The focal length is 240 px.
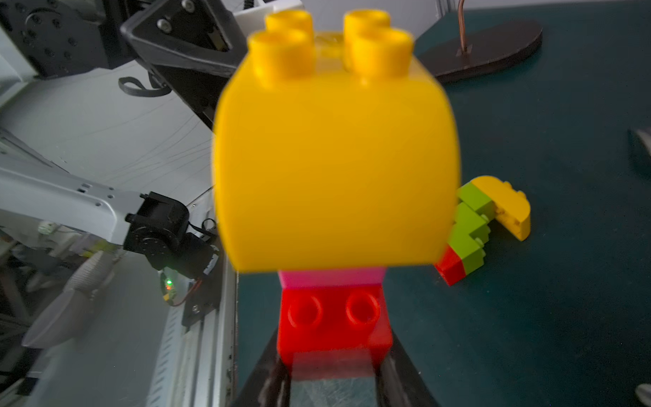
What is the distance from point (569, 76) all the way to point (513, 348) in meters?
0.349

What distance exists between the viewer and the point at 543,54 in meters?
0.365

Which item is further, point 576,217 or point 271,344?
point 576,217

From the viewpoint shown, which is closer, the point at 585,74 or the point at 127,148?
the point at 585,74

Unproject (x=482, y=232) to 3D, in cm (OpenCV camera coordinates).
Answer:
(14.8, 2.5, 22.6)

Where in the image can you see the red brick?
(333,321)

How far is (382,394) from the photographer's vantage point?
80mm

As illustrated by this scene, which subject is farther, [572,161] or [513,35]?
[513,35]

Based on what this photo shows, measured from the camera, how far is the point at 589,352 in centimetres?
16.6

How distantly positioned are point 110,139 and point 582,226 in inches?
33.46

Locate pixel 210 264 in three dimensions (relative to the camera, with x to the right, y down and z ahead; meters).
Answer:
(-0.203, 0.100, 0.426)

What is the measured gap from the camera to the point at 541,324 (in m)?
0.186

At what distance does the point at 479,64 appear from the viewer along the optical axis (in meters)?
0.394

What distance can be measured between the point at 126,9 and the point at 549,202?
416 mm

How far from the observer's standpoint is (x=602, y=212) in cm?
21.0

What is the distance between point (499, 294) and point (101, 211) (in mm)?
456

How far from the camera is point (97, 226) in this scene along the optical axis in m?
0.315

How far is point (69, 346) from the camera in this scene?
505mm
